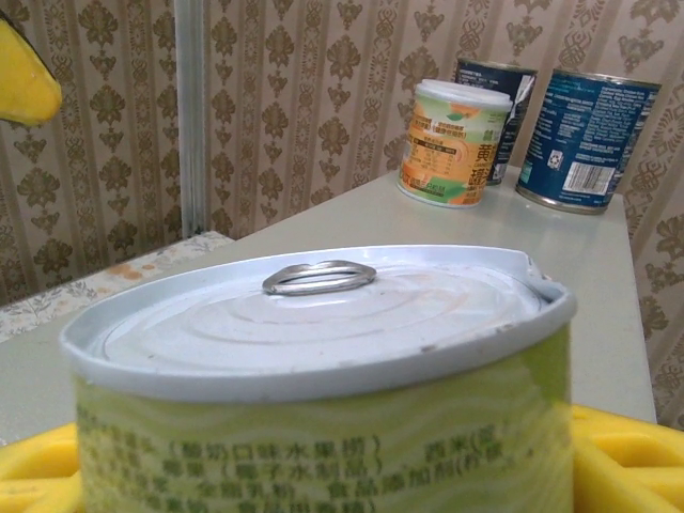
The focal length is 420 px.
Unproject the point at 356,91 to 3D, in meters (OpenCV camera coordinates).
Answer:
(0.020, -0.288, 0.728)

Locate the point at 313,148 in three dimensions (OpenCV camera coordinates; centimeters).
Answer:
(-6.1, -21.1, 81.4)

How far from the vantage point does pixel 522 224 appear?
328 millimetres

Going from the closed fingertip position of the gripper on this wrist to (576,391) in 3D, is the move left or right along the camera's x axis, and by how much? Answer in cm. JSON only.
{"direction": "right", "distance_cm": 9.0}

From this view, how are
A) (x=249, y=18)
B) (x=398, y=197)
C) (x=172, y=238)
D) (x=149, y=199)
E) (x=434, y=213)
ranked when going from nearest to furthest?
(x=434, y=213), (x=398, y=197), (x=249, y=18), (x=149, y=199), (x=172, y=238)

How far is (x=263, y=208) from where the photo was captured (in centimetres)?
93.6

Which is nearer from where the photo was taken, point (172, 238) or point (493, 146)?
point (493, 146)

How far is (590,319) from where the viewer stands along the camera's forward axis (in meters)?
0.214

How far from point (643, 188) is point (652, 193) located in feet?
0.041

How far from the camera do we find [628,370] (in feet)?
0.588

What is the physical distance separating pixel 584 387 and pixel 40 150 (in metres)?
0.856

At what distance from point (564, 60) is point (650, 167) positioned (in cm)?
18.2

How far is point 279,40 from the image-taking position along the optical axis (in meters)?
0.773

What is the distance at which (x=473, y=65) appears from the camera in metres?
0.369

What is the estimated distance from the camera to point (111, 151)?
81.7 centimetres

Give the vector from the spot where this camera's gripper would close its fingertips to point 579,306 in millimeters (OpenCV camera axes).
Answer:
(126, -9, 131)

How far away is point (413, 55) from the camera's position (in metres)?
0.658

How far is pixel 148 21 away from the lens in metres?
0.785

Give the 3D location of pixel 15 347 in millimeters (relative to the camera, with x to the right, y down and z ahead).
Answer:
(-112, 31, 141)

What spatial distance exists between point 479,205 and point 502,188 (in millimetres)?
75

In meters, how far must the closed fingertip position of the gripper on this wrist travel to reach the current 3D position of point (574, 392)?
0.114

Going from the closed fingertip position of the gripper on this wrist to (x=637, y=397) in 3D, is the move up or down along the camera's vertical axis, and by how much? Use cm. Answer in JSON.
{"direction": "down", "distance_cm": 2.0}

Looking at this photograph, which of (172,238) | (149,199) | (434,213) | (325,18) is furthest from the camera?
(172,238)

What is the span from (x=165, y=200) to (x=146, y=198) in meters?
0.050

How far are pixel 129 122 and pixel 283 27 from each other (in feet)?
1.175

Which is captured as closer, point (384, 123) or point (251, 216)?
point (384, 123)
